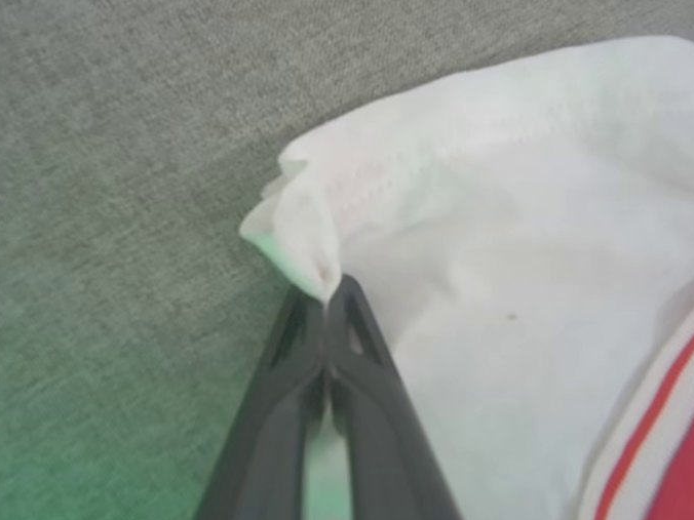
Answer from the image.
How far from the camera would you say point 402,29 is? 117mm from the camera.
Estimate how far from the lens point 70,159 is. Looks like 93mm.
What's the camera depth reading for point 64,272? About 91mm.
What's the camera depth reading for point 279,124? 105mm or so.
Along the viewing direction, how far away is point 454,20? It's roughly 121mm from the lens.
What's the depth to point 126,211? Point 126,211 sits about 95mm away.
